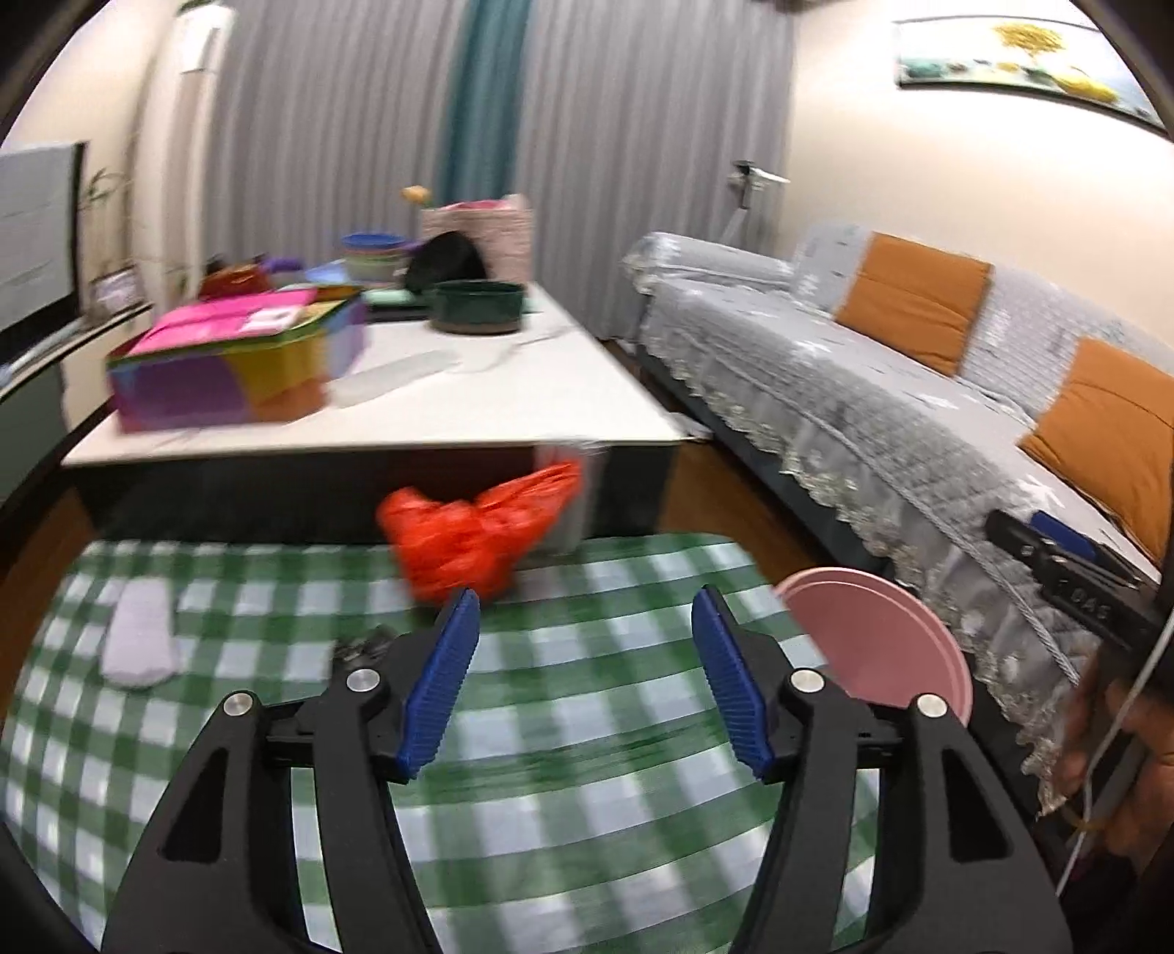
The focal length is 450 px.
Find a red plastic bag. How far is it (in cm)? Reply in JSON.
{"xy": [446, 544], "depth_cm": 27.0}
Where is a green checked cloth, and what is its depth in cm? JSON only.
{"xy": [585, 809], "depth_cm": 19.4}
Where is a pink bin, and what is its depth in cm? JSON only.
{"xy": [882, 643], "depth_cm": 42.9}
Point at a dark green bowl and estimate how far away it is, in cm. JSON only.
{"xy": [467, 306], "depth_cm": 53.6}
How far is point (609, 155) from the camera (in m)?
1.742
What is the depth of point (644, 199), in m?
1.897
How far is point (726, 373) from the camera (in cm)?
117.1
